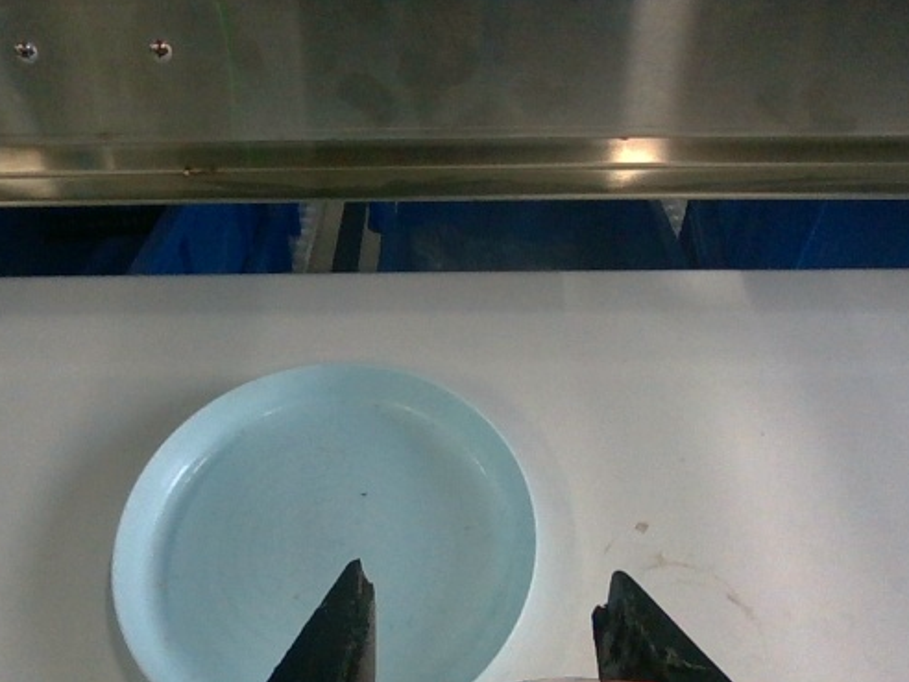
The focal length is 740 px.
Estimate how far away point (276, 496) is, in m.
0.353
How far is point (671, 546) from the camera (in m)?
0.339
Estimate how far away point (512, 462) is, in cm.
34.4
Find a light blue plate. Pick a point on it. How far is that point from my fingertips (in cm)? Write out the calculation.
Where the fingertips would meet: at (483, 585), depth ~ 10.1 cm
Light blue plate: at (324, 466), depth ~ 36.2 cm
Forward = object depth - fingertip depth = 36.2 - 10.1 = 26.1 cm
Right of the fingertips ~ -5.4 cm
Down from the fingertips ~ 0.1 cm
Total distance = sqrt(forward**2 + right**2 + down**2) = sqrt(26.1**2 + (-5.4)**2 + 0.1**2) = 26.7 cm
